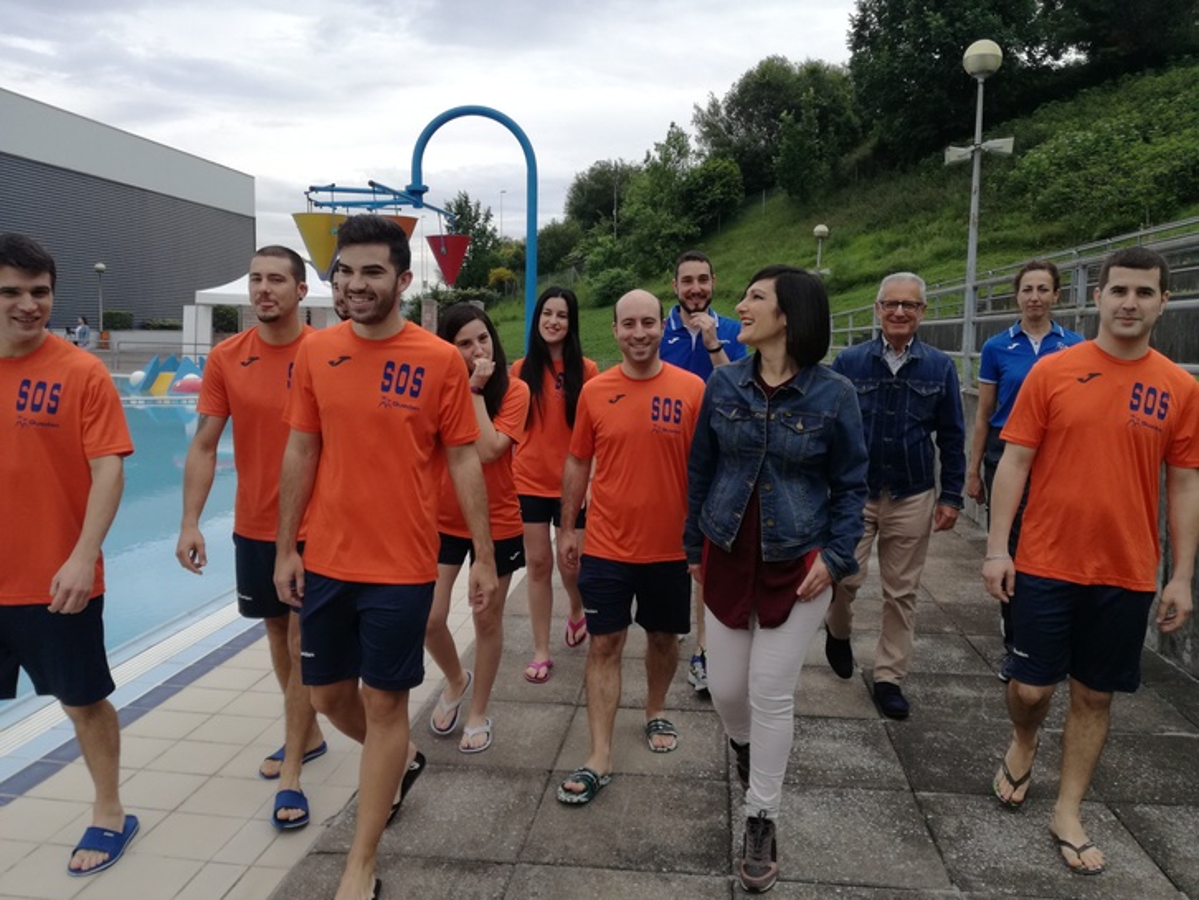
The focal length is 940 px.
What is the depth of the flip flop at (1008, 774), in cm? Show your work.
Endpoints: (1037, 738), (1014, 811)
True size ≈ 25.0 cm
Apparent size = √((1037 − 1014)² + (811 − 738)²) = 77 px
Distance from the camera = focal length × true size / apparent size = 940 × 25.0 / 77 = 305.2 cm
